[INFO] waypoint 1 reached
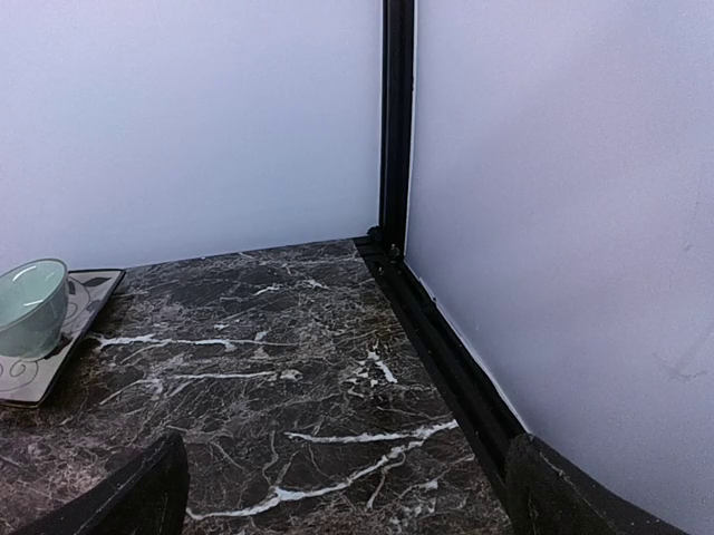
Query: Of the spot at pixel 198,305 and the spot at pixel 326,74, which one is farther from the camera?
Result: the spot at pixel 326,74
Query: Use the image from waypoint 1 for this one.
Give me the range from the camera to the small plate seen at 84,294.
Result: roughly 35.5 centimeters
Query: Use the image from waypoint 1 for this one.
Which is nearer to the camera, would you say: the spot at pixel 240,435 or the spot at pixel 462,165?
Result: the spot at pixel 240,435
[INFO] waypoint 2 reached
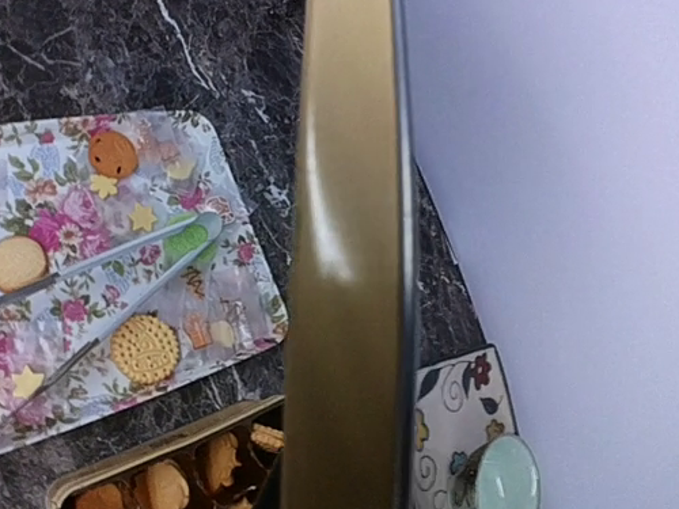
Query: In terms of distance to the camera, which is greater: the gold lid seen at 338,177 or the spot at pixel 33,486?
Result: the spot at pixel 33,486
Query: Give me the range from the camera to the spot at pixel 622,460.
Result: roughly 47.9 centimeters
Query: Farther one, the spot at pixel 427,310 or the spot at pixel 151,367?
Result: the spot at pixel 427,310
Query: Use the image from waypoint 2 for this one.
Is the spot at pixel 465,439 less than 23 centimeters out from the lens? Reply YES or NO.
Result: NO
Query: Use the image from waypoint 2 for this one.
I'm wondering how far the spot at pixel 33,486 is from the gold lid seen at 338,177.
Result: roughly 29.1 centimeters
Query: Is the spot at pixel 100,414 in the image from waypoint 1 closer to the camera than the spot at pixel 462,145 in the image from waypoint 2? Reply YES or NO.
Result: YES
